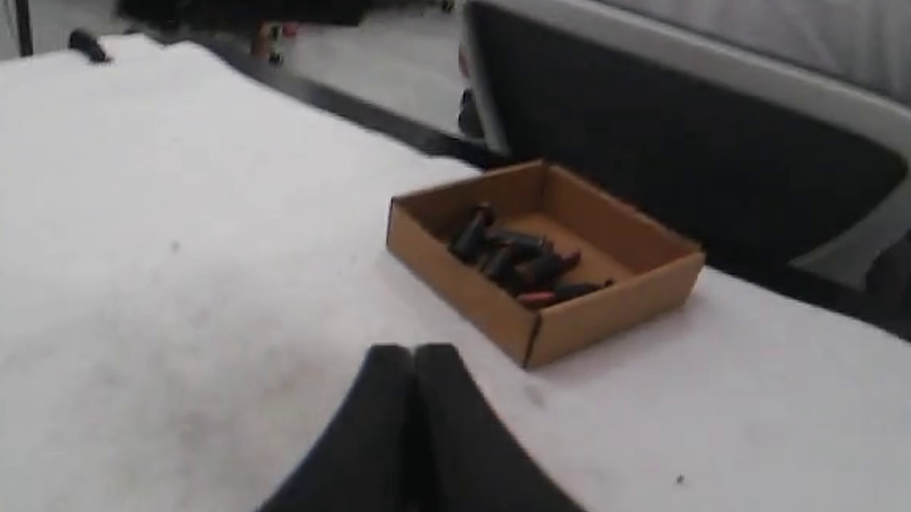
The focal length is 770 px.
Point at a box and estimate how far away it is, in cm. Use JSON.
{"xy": [622, 236], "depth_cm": 52.7}
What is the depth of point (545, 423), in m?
0.387
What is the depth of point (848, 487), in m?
0.375
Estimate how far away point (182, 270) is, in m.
0.459
